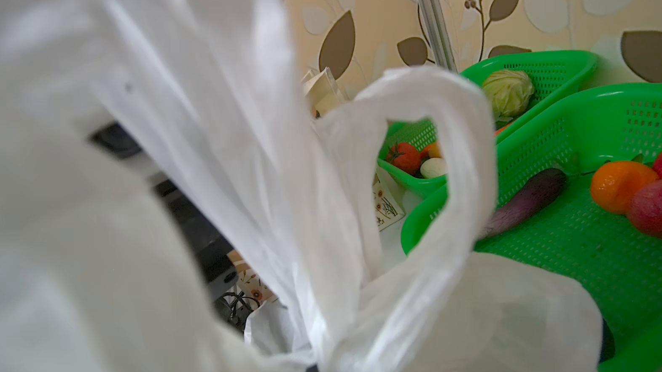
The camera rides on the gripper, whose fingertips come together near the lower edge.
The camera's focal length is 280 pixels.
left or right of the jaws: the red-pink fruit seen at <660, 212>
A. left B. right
B.
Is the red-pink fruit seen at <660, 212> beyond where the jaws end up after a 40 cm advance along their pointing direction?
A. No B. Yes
A.
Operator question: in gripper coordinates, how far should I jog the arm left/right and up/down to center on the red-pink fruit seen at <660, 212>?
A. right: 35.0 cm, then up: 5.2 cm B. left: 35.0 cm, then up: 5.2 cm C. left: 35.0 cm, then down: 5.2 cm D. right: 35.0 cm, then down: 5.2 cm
D.
